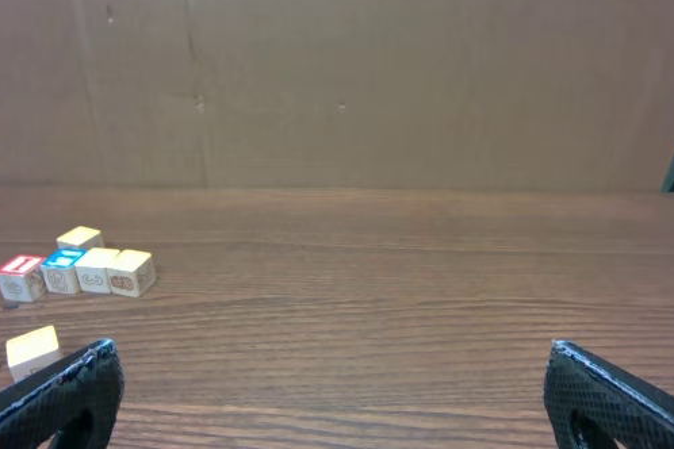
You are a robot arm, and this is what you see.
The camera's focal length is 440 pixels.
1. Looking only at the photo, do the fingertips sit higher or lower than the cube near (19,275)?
lower
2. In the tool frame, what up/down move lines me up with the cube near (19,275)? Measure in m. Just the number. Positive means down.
0.148
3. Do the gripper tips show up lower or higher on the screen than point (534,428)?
higher
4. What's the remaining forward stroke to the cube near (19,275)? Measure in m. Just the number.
0.253
